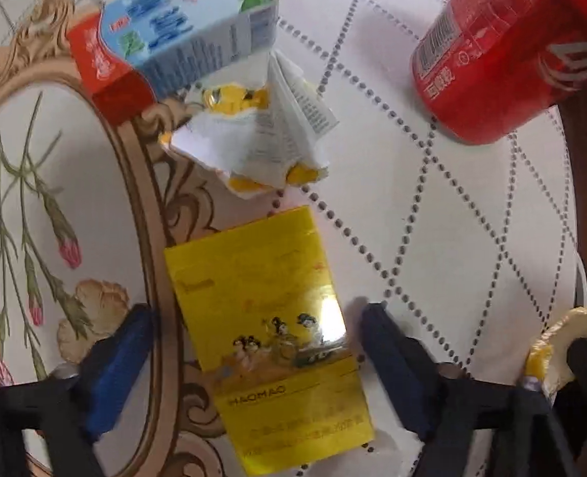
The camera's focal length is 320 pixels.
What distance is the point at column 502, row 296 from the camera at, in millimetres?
113 mm.
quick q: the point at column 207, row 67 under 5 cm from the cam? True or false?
false
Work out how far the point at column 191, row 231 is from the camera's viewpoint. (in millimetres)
That's 100 mm.
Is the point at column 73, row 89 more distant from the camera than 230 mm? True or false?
false
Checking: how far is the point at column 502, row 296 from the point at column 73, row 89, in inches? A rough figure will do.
My estimate is 8 in.
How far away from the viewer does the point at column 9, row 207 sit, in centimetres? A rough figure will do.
Estimated at 9 cm.
